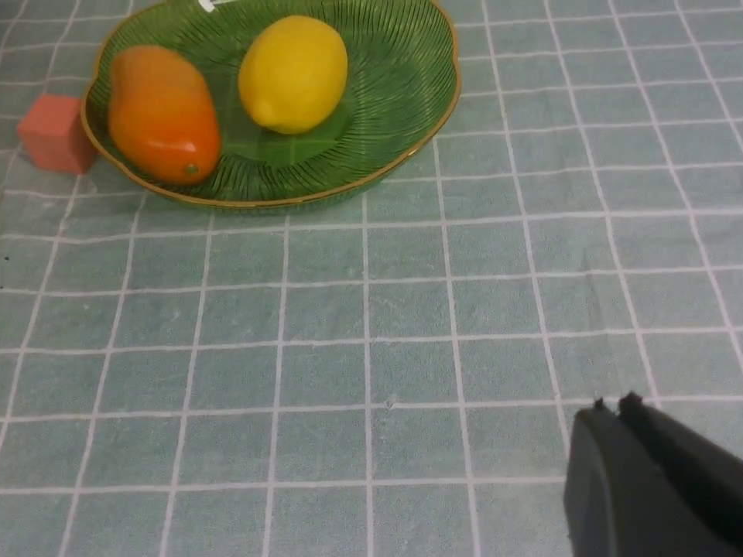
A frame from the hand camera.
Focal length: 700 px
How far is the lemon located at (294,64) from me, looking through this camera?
44.1 centimetres.
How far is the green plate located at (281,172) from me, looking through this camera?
46.5 centimetres.
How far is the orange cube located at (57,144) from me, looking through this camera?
46.1 centimetres.
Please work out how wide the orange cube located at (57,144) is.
4.1 centimetres.
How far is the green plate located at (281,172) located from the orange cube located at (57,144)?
14.7 centimetres.
